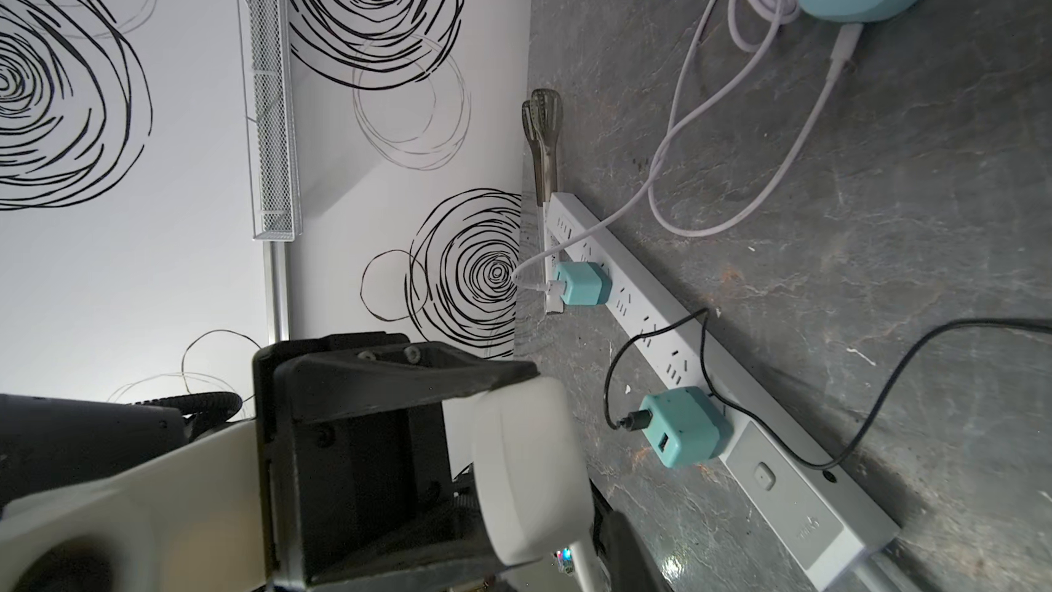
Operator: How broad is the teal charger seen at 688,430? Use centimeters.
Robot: 6cm
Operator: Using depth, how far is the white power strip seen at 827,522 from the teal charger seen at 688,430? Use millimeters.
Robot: 88mm
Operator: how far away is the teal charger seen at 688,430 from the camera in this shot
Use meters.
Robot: 0.29m
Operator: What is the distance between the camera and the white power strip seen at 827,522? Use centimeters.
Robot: 23cm
